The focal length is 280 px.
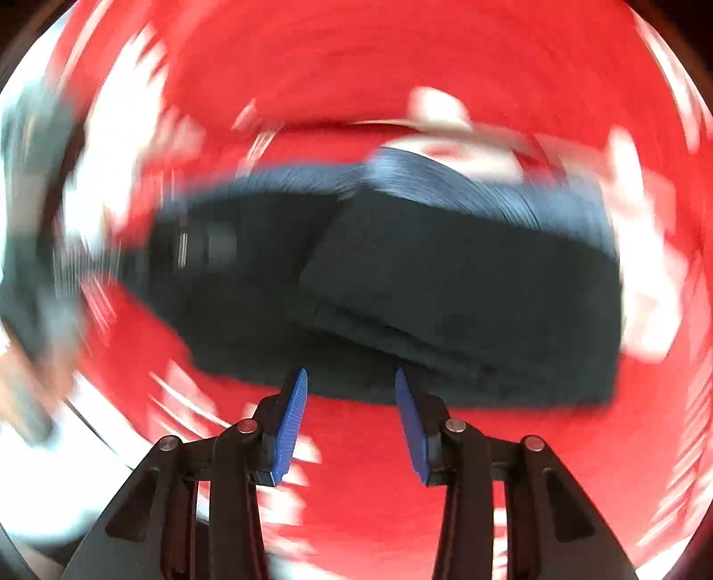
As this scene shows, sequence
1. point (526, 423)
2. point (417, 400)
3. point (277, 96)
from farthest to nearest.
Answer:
point (277, 96) → point (526, 423) → point (417, 400)

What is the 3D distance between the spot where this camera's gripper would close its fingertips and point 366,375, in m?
0.06

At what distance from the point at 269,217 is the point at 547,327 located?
254 mm

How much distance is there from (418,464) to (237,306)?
8.02 inches

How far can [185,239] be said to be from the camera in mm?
283

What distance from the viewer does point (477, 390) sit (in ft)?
0.53

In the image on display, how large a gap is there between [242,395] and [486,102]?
0.35 metres

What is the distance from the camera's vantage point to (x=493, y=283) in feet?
0.55

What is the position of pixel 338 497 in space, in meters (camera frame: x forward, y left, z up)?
(0.171, 0.009, -0.147)

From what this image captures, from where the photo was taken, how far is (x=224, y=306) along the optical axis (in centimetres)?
23.3

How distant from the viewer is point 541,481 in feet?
0.16

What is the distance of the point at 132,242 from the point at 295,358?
385 millimetres

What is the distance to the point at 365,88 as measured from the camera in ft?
0.73

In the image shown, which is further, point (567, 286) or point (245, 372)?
point (245, 372)

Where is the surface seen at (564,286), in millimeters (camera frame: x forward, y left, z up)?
(155, -156, 12)

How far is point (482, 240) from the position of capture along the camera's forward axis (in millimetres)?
178

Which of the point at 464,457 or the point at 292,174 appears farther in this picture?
the point at 292,174

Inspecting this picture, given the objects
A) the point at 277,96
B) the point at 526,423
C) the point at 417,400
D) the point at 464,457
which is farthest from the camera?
the point at 277,96

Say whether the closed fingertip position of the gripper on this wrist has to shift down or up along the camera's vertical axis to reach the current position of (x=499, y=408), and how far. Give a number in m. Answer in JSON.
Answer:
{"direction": "down", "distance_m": 0.034}

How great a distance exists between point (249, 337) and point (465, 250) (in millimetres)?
181

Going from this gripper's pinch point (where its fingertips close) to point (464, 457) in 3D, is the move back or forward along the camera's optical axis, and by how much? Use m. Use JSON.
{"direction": "back", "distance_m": 0.069}

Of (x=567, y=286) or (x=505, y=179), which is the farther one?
(x=505, y=179)

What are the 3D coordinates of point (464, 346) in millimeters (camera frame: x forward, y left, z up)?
(164, -73, -27)

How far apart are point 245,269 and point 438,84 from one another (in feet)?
0.85

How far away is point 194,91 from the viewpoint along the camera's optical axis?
279 mm

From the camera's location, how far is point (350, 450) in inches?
7.03

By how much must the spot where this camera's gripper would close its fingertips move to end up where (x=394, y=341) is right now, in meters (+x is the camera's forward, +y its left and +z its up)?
(0.051, -0.028, 0.011)
